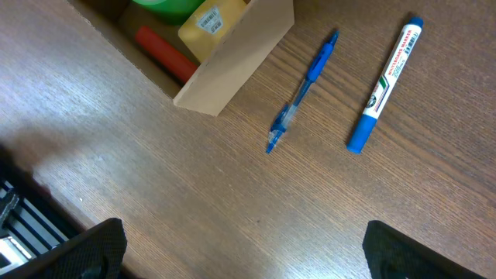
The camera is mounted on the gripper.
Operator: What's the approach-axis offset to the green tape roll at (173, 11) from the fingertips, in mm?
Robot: It's 232 mm.
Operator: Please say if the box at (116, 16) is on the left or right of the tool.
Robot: Going by the photo, left.
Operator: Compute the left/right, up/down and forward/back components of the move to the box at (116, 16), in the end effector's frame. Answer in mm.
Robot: In the gripper's own frame, the offset from the fingertips to the box at (116, 16) is 167 mm to the left, 81 mm up and 281 mm forward.
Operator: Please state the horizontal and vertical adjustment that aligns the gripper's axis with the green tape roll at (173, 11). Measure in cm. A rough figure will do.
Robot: The gripper should go 8 cm to the left and 8 cm up.
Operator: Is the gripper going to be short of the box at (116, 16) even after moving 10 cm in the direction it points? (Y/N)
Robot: Y
